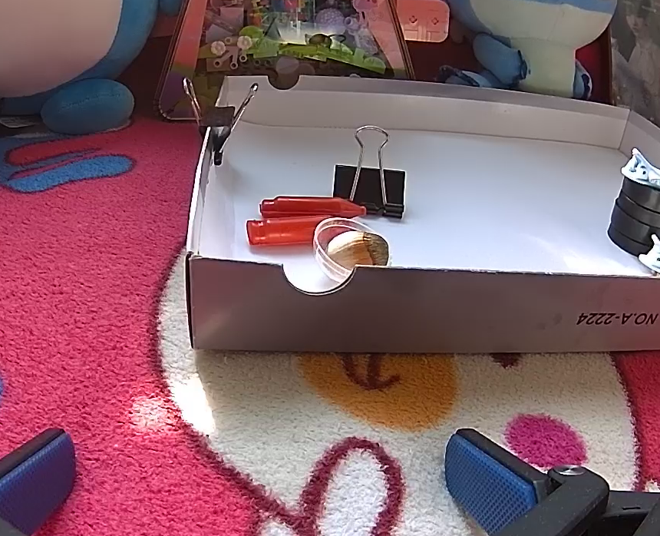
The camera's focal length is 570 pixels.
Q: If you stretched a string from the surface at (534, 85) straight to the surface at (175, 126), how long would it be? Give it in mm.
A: about 255 millimeters
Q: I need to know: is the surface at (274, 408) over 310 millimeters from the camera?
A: nope
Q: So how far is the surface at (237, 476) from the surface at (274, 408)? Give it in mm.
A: about 26 millimeters
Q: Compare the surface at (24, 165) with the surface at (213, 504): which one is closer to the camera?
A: the surface at (213, 504)
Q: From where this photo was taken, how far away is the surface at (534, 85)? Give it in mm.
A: about 384 millimeters
